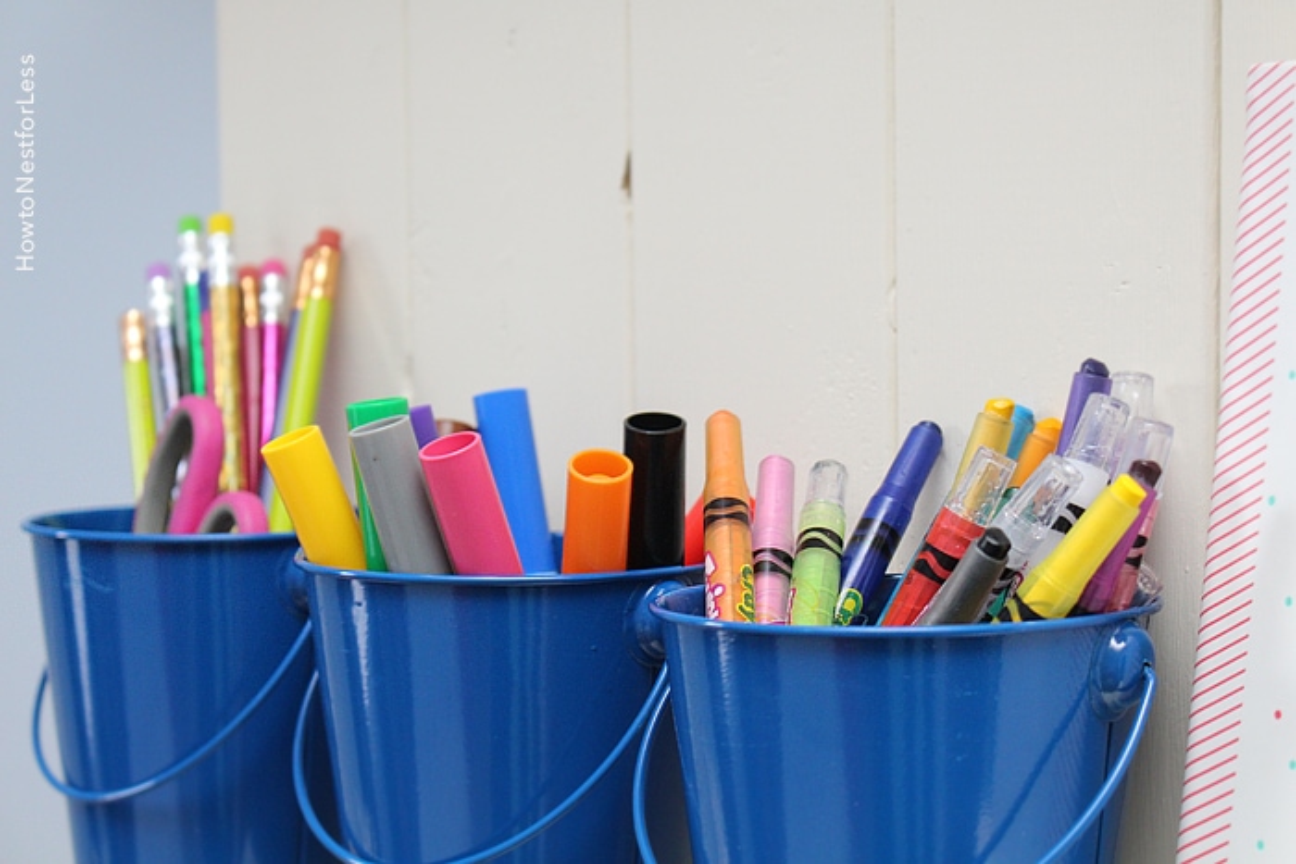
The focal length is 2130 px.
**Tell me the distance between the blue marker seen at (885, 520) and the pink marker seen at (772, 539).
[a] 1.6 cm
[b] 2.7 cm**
b

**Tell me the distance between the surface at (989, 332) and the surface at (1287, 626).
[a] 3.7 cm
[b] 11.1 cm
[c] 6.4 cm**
b

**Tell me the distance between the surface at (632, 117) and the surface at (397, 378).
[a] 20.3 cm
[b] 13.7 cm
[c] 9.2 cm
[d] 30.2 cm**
b

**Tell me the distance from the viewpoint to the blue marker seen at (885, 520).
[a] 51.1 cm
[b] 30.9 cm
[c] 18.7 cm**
a

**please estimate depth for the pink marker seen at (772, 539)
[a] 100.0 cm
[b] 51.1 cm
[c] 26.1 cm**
b

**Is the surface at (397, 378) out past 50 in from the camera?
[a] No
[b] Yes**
a

